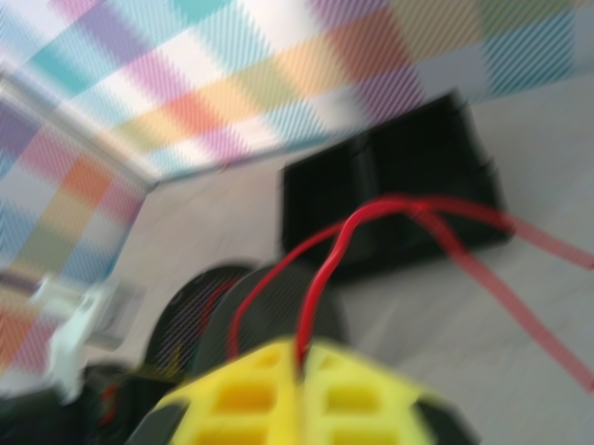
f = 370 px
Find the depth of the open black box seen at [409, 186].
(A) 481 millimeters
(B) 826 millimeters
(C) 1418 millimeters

A

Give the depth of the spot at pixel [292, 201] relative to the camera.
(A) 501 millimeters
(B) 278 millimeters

A

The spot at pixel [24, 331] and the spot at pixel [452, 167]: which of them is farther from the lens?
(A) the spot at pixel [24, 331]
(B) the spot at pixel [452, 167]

A

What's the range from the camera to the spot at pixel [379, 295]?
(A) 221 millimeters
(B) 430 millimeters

B

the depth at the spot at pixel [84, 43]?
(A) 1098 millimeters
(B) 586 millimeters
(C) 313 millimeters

B

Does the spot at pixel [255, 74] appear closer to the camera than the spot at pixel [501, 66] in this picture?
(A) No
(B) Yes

A

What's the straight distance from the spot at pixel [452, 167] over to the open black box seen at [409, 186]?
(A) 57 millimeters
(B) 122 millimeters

A

